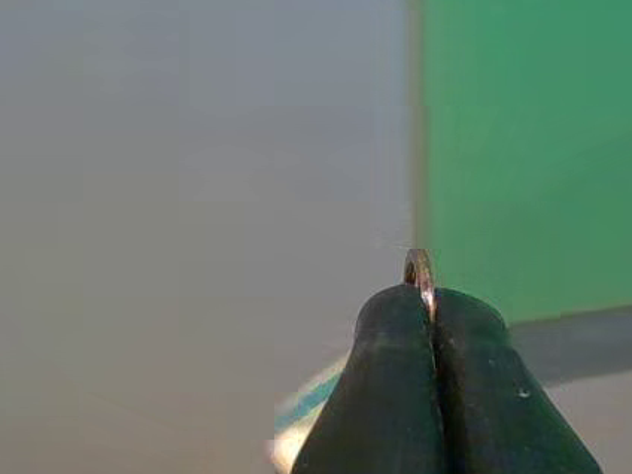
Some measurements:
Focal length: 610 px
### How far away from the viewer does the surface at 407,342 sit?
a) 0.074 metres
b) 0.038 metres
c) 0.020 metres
a) 0.074 metres

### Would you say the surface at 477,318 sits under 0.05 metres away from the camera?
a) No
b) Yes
a) No

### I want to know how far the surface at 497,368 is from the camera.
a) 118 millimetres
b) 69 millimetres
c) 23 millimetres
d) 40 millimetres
b) 69 millimetres

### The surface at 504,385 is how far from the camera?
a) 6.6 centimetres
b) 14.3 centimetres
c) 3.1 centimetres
a) 6.6 centimetres

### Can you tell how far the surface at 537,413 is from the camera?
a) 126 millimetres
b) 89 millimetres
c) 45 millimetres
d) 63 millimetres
d) 63 millimetres

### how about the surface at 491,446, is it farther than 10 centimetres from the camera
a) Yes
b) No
b) No

